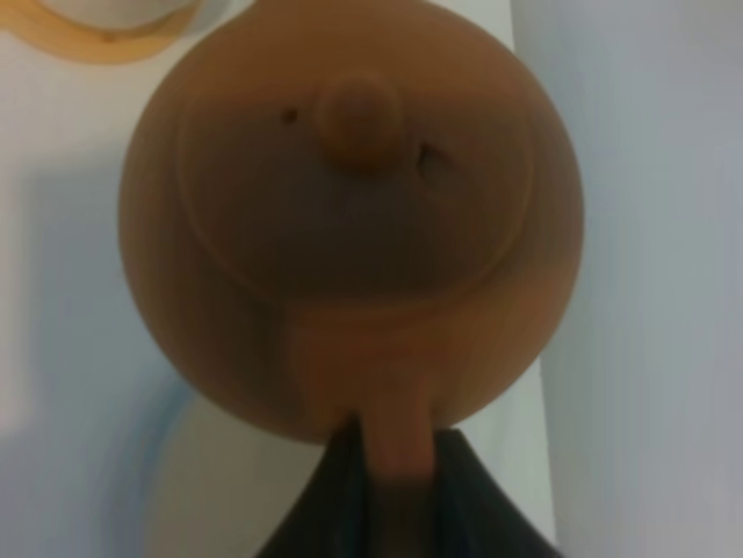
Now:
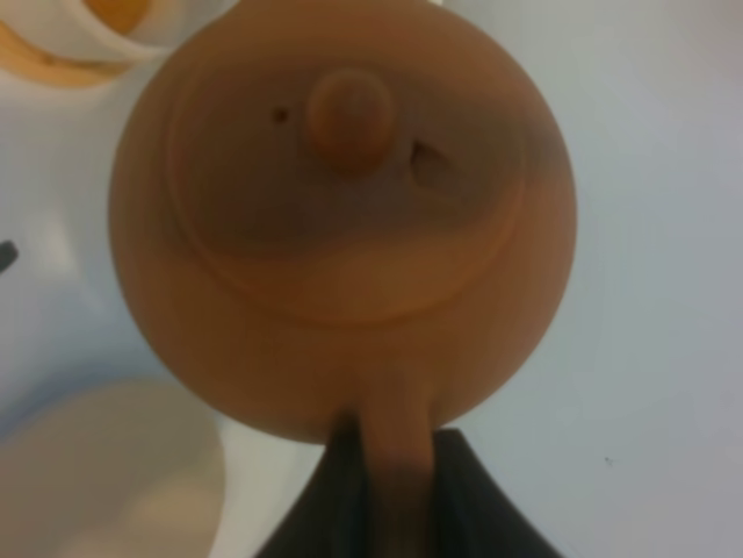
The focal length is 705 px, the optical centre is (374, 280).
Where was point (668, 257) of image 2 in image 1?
out of view
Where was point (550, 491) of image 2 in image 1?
out of view
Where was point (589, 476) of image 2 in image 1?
out of view
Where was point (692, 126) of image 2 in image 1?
out of view
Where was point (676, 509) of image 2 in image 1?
out of view
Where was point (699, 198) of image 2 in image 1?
out of view
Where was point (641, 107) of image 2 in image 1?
out of view
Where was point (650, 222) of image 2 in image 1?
out of view
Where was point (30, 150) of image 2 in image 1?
[121, 131]
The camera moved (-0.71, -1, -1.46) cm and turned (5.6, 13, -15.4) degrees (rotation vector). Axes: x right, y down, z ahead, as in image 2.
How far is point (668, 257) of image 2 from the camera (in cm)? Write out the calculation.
Same point in image 1: out of view, so can't triangulate
Depth by eye ≈ 34.7 cm
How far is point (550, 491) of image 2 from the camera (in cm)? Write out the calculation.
Same point in image 1: out of view, so can't triangulate
Depth by eye ≈ 35.1 cm
